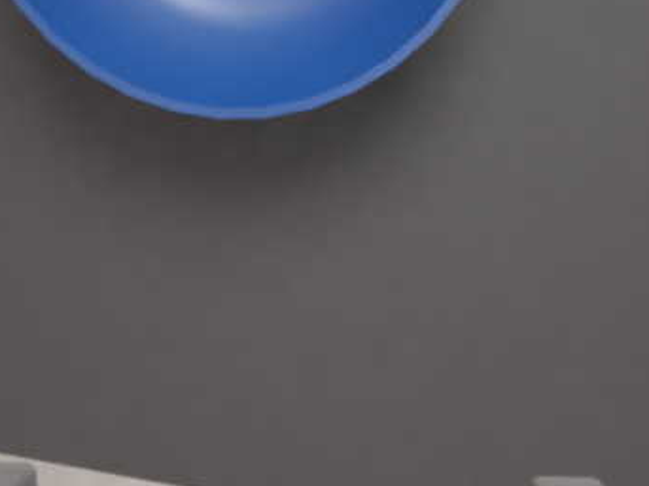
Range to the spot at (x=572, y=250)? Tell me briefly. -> About 0.26 m.
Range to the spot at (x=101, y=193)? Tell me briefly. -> About 0.26 m.
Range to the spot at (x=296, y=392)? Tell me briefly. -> About 0.27 m.
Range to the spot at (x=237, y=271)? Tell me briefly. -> About 0.27 m.
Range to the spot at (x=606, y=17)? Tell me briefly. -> About 0.24 m.
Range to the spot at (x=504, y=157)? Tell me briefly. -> About 0.25 m.
